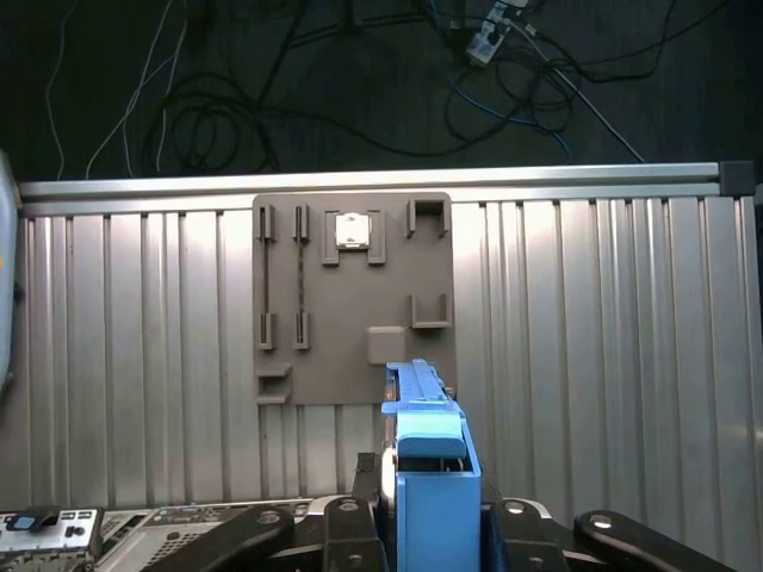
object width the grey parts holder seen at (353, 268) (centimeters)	19.8
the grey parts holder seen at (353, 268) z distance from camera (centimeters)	48.2
